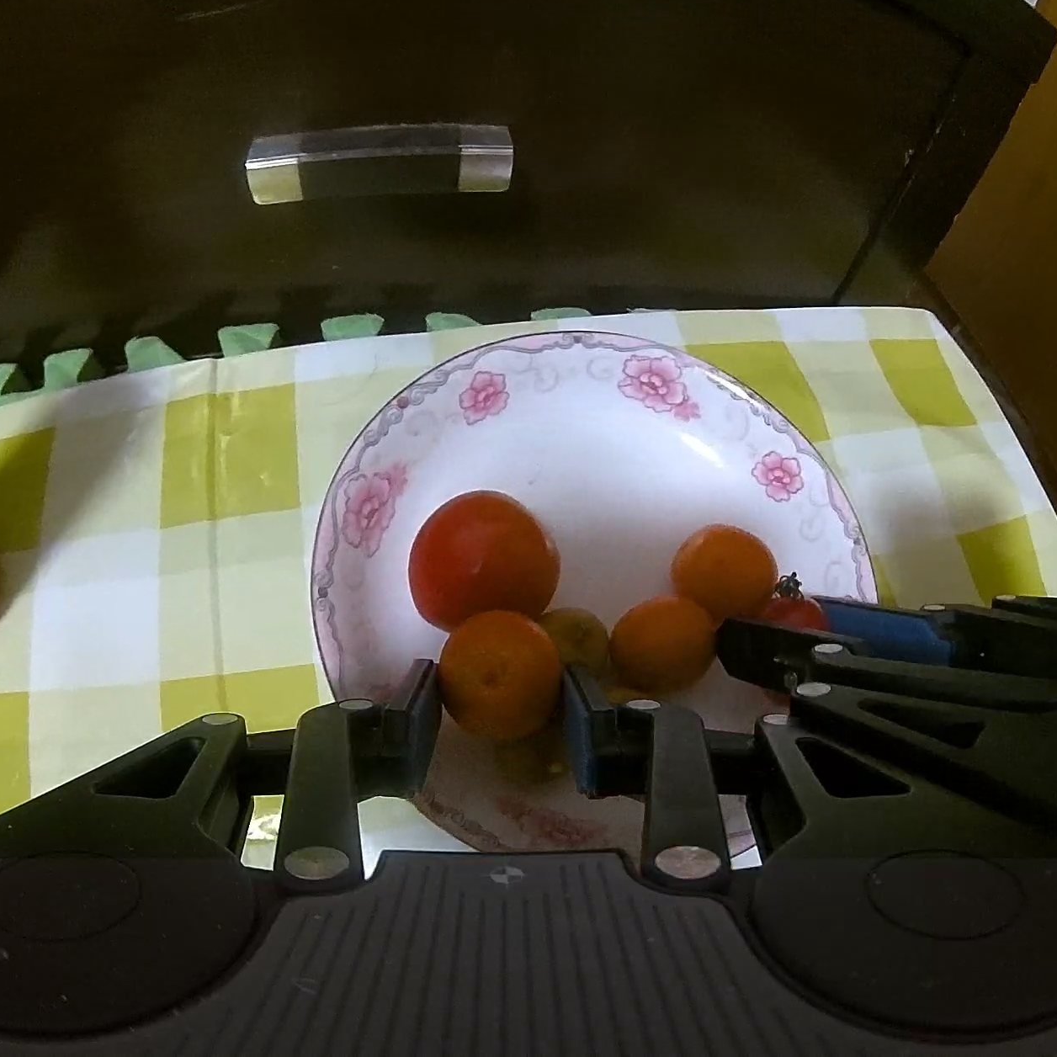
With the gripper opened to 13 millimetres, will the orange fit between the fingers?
No
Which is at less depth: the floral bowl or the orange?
The orange
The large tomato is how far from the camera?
168 millimetres
